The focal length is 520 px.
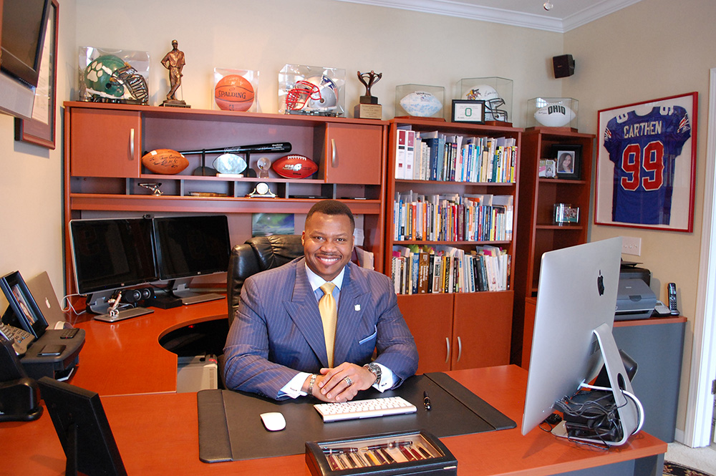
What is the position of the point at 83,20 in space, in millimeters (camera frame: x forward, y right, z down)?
(3152, -1668, -1322)

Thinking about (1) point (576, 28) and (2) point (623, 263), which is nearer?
(2) point (623, 263)

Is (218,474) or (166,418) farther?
(166,418)

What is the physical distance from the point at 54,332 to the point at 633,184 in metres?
3.39

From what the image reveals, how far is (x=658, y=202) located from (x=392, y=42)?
2.07m

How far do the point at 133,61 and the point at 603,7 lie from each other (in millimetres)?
3182

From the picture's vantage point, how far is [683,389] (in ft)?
10.3

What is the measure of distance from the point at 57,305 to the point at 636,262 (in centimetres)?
341

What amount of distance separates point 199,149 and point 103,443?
8.49 ft

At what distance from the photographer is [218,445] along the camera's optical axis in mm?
1261

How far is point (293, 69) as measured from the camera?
3340 mm

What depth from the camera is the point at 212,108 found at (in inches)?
134

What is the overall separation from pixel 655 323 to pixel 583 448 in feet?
6.74

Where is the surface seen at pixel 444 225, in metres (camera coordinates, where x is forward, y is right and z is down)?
(3.57, 0.59, -0.08)

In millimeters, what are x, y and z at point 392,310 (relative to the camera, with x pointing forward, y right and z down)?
(2070, 136, 288)

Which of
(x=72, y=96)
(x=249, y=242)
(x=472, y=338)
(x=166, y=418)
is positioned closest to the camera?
(x=166, y=418)

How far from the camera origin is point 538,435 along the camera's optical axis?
4.61 ft

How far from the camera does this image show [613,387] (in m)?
1.38

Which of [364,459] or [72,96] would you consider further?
[72,96]

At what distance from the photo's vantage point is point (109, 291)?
300cm

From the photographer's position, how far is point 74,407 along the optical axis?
1.01 metres

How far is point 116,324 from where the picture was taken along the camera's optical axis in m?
2.58

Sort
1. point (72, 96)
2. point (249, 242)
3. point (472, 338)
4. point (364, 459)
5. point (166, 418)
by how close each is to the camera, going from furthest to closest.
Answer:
point (472, 338) → point (72, 96) → point (249, 242) → point (166, 418) → point (364, 459)
